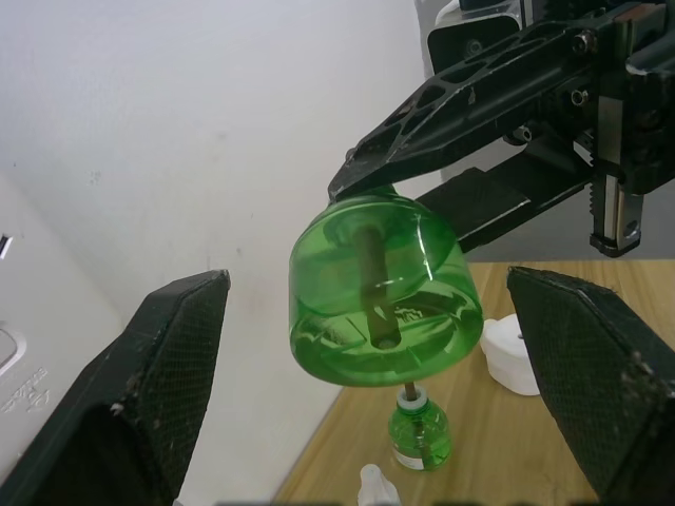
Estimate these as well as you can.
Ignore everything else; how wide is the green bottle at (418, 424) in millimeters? ~41 millimetres
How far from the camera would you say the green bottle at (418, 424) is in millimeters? ~287 millimetres
